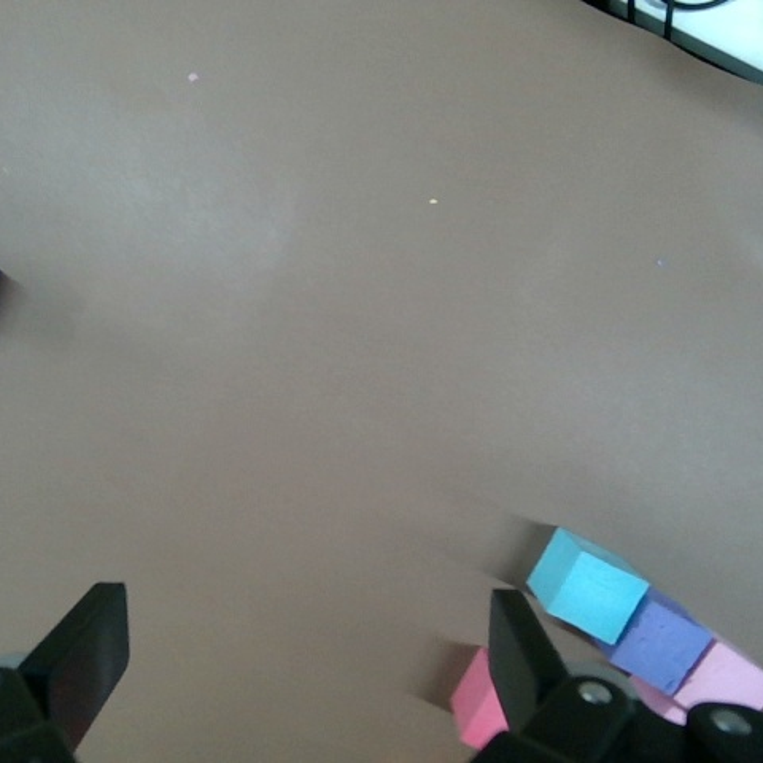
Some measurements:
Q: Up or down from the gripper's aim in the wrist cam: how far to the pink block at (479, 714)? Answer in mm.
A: Estimate: 230 millimeters down.
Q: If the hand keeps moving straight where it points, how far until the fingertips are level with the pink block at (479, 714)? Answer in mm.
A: 312 millimeters forward.
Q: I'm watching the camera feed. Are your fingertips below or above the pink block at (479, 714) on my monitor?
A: In the photo, the fingertips are above the pink block at (479, 714).
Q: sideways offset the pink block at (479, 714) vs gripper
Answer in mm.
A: It's 116 millimeters to the right.
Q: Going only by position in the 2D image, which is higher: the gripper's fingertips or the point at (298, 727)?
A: In the 2D image, the gripper's fingertips appear higher than the point at (298, 727).
